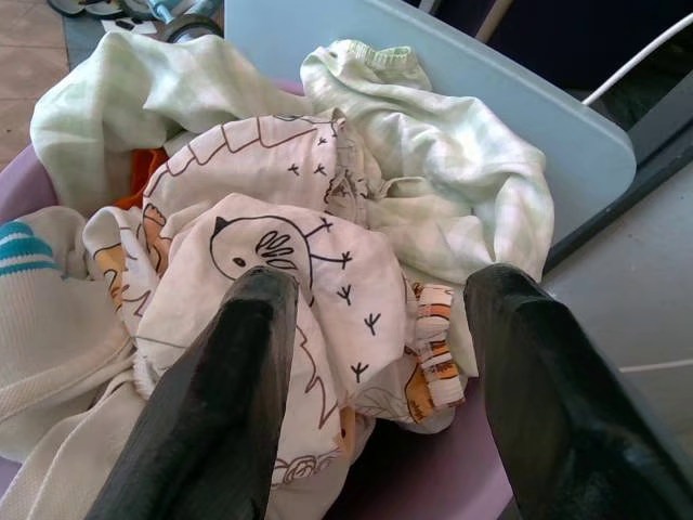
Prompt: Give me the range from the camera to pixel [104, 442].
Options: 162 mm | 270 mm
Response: 162 mm

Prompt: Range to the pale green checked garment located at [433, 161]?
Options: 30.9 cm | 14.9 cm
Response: 30.9 cm

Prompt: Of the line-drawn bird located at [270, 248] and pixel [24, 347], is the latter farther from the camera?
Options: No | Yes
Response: No

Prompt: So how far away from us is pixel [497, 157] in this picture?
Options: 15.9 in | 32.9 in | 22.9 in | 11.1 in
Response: 11.1 in

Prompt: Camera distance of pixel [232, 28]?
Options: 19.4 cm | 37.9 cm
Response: 37.9 cm

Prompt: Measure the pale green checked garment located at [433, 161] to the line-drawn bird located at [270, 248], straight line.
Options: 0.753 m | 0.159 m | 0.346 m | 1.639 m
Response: 0.159 m

